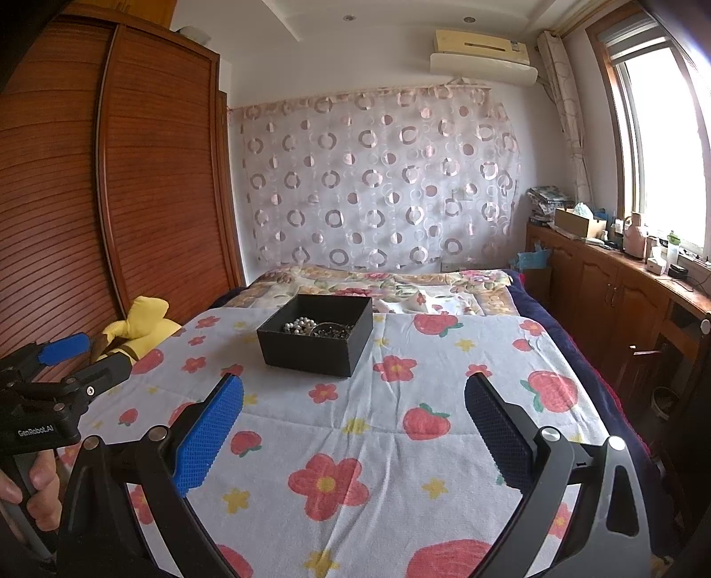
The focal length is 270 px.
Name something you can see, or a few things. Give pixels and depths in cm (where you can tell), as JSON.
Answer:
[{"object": "black open box", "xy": [311, 351], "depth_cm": 32.6}, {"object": "wooden wardrobe", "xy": [111, 200]}, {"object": "cluttered wooden cabinet", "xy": [613, 275]}, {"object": "strawberry-print bed cover", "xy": [355, 444], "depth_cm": 23.4}, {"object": "yellow plush toy", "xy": [137, 327], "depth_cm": 58.5}]

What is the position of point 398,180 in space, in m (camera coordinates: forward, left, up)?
(1.923, -0.333, 0.905)

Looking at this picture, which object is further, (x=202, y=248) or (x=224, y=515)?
(x=202, y=248)

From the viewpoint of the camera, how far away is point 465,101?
61.74 inches

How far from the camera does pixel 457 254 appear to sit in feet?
6.767

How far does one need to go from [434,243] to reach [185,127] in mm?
1870

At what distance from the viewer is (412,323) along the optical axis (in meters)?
0.444

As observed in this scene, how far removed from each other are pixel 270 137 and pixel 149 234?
1553 mm

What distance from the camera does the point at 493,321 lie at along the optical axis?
423 millimetres

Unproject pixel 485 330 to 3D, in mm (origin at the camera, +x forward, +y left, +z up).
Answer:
(401, -208, -49)

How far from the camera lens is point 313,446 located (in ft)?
0.767

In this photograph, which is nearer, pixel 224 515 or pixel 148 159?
pixel 224 515

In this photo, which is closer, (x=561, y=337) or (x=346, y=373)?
(x=346, y=373)

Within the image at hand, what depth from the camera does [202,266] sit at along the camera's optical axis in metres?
1.151

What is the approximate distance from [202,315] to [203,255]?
779 mm

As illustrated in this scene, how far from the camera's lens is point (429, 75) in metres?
1.539

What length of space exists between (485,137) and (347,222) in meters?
1.319

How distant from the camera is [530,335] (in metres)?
0.369
